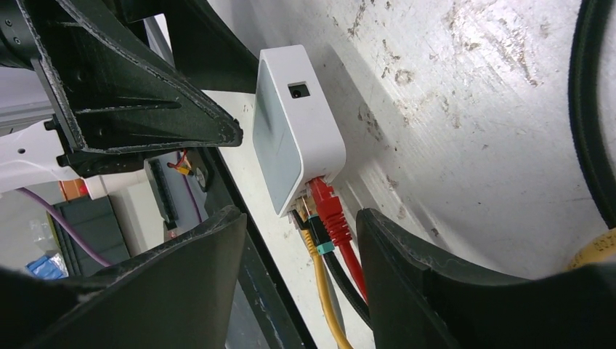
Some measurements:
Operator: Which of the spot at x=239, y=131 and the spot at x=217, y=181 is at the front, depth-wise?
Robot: The spot at x=239, y=131.
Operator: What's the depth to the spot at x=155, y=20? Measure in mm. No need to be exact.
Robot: 446 millimeters.
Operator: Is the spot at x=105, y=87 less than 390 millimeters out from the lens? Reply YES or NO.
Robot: YES.
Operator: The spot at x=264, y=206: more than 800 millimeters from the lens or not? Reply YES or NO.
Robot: NO.
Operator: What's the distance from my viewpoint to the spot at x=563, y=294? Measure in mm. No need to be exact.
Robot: 36 millimeters.
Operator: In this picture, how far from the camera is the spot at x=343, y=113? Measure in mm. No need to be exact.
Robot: 184 millimeters.
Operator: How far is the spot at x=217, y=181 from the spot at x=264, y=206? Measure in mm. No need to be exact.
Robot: 131 millimeters.
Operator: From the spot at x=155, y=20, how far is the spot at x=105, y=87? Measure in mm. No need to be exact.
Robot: 351 millimeters.
